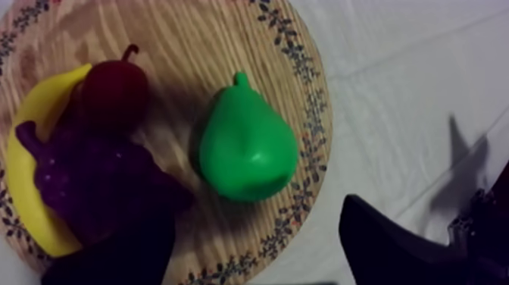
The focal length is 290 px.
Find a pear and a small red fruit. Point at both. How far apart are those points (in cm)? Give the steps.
Pear: at (246, 148), depth: about 18.2 cm
Small red fruit: at (113, 91), depth: about 17.0 cm
Difference in the image plane: about 9.3 cm
Depth difference = 18.2 - 17.0 = 1.2 cm
Total distance = sqrt(difference in the image plane^2 + depth difference^2) = sqrt(9.3^2 + 1.2^2) = 9.4 cm
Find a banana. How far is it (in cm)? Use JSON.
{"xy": [26, 174], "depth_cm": 16.0}
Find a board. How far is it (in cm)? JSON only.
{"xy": [189, 46], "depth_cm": 22.9}
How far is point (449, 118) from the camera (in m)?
0.335
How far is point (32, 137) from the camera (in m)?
0.153
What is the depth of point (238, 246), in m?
0.245
